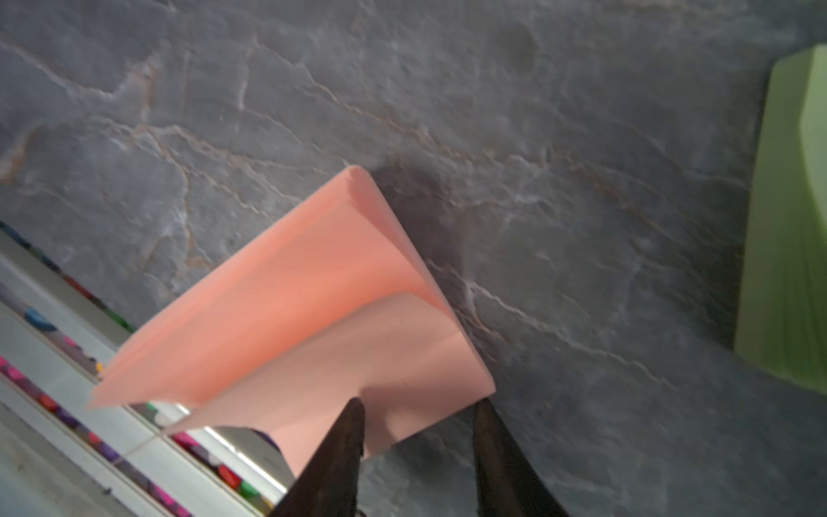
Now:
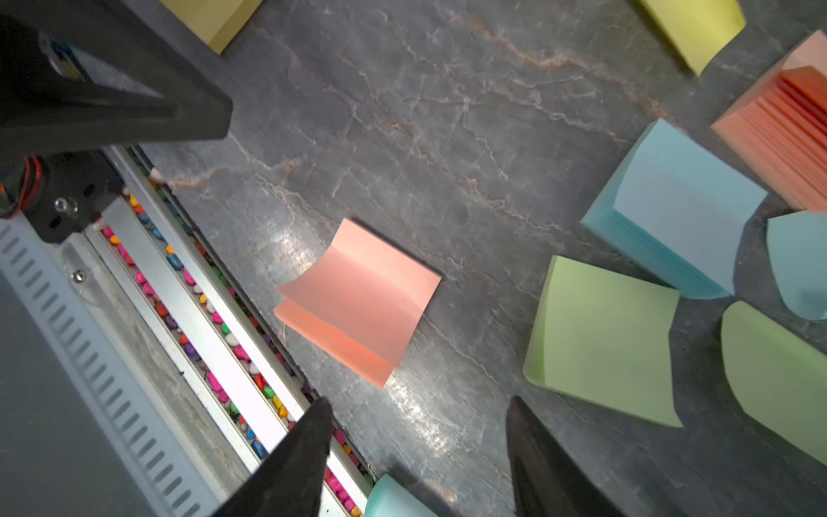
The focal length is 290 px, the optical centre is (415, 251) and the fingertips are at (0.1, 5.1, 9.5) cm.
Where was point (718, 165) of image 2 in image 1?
out of view
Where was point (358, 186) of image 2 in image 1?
[282, 68]
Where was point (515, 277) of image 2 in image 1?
[680, 152]
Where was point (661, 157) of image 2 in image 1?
out of view
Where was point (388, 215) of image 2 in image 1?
[360, 108]
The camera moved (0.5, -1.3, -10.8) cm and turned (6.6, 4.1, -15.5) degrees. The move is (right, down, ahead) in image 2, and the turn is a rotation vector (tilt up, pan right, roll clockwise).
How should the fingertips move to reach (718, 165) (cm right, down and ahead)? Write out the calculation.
In image 1: out of view, so can't triangulate
Depth by eye ≈ 18.0 cm
Right of the camera ≈ 18.8 cm
Down from the camera ≈ -5.0 cm
From the fingertips = (right, down, depth) - fingertips = (18.8, -5.0, 18.0) - (0.1, 5.1, 9.5) = (18.7, -10.1, 8.5) cm
Between the fingers? no
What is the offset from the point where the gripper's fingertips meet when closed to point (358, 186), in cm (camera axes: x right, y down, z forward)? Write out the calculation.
In image 1: (282, 68)
Lens distortion: small
Corrected for the turn = (282, 68) rotated by (-6.6, -4.1, 15.5) degrees = (315, 77)
Shift in y = 77 - 186 = -109 px
Pixels from centre = 77 - 251 = -174 px
Depth = (focal length * move down - pixels from centre * move ahead) / shift = (290 * (-1.3) - (-174) * (-10.8)) / (-109) = (-377 - 1879.2) / (-109) = -2256.2 / (-109) = 20.7 cm
Right of the camera ≈ -4.1 cm
Down from the camera ≈ -4.3 cm
From the fingertips = (right, down, depth) - fingertips = (-4.1, -4.3, 20.7) - (0.1, 5.1, 9.5) = (-4.2, -9.4, 11.2) cm
Between the fingers? no
